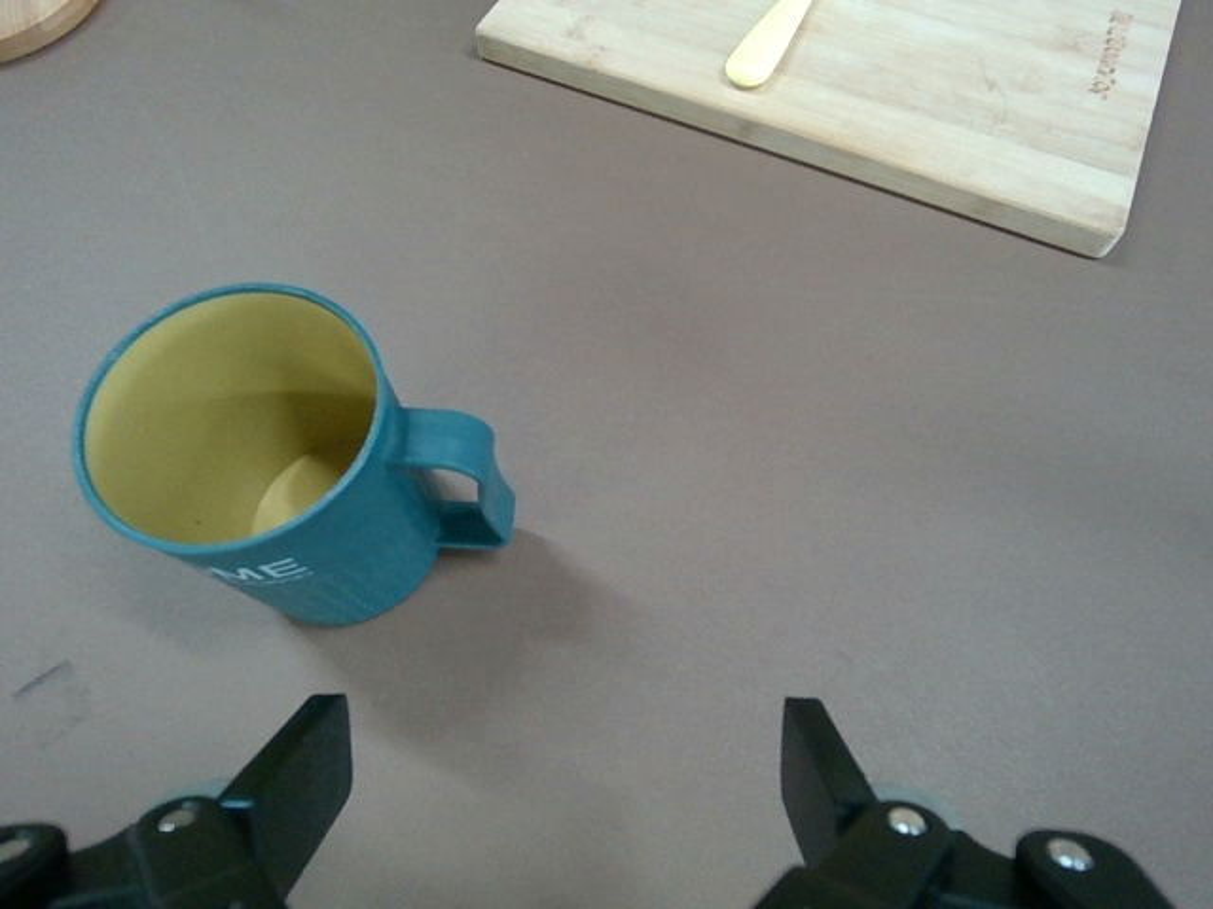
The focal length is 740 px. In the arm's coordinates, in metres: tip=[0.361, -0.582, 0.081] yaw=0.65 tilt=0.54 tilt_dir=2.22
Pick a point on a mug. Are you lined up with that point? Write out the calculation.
Mug: at (247, 444)
Where the gripper would land: (584, 765)
Offset right in the image ≈ -0.122 m
Offset up in the image ≈ 0.108 m
Image right, in the arm's axes = (cos(yaw), sin(yaw)) = (cos(0.65), sin(0.65)) = (0.796, 0.605)
Image up, in the arm's axes = (-sin(yaw), cos(yaw)) = (-0.605, 0.796)
Move = offset right × image right + offset up × image up = -0.122 × (0.796, 0.605) + 0.108 × (-0.605, 0.796) = (-0.162, 0.012) m
New position = tip + move = (0.361, -0.582) + (-0.162, 0.012) = (0.199, -0.570) m
Distance to move = √((-0.162)² + 0.012²) = 0.162 m
Lined up (within 0.02 m)? 0.162 ≥ 0.02, so no
